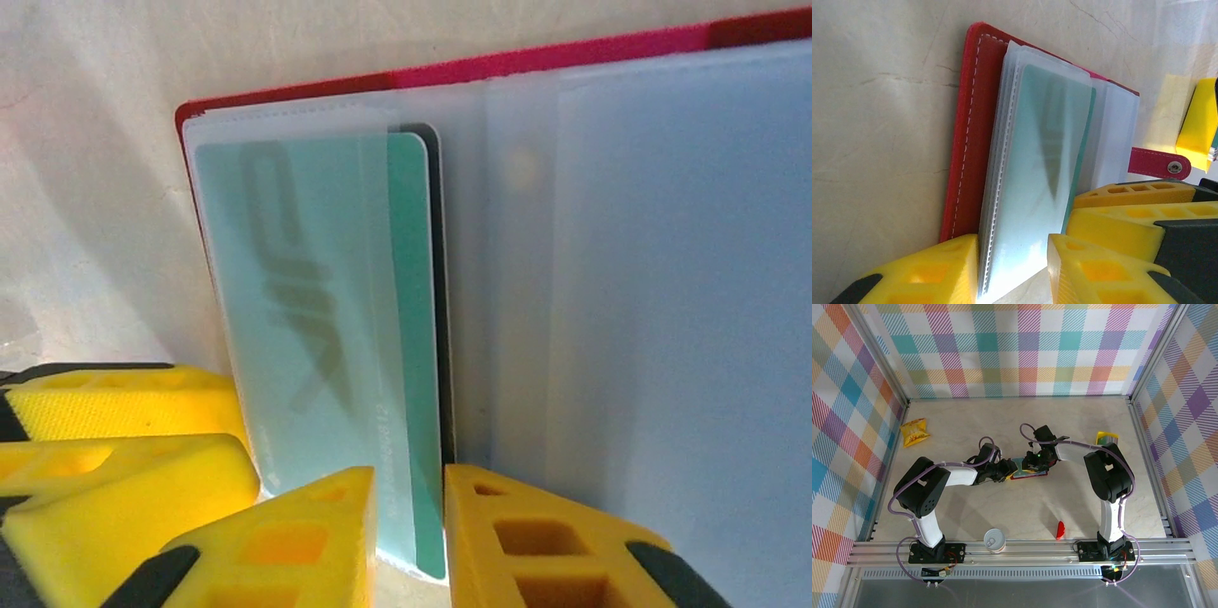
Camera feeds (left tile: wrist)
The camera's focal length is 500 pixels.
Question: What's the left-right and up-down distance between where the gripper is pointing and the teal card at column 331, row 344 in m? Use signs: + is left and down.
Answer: [+0.014, -0.024]

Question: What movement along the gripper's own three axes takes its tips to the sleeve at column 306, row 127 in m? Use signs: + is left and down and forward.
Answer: [+0.017, -0.063, +0.018]

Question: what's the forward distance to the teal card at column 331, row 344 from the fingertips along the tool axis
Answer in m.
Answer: 0.013

